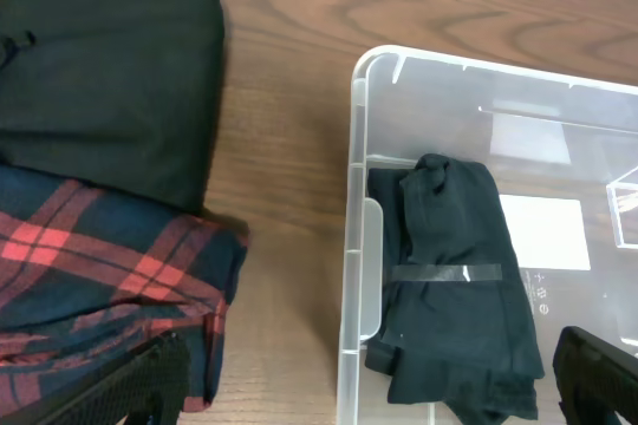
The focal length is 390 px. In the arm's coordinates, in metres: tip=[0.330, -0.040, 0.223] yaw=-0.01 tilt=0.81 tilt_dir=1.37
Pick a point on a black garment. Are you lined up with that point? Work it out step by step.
Black garment: pixel (457, 294)
Going straight down, the gripper lands at: (305, 345)
Offset right in the image ~ 0.112 m
Offset up in the image ~ 0.039 m
Image right, in the arm's axes = (cos(yaw), sin(yaw)) = (cos(-0.01), sin(-0.01)) = (1.000, -0.010)
Image up, in the arm's axes = (-sin(yaw), cos(yaw)) = (0.010, 1.000)
Move = offset right * image right + offset up * image up = 0.112 * (1.000, -0.010) + 0.039 * (0.010, 1.000) = (0.112, 0.038) m
New position = tip + move = (0.330, -0.040) + (0.112, 0.038) = (0.442, -0.002) m
Distance to move = sqrt(0.112**2 + 0.038**2) = 0.118 m
Lined up (within 0.02 m)? 0.118 >= 0.02, so no
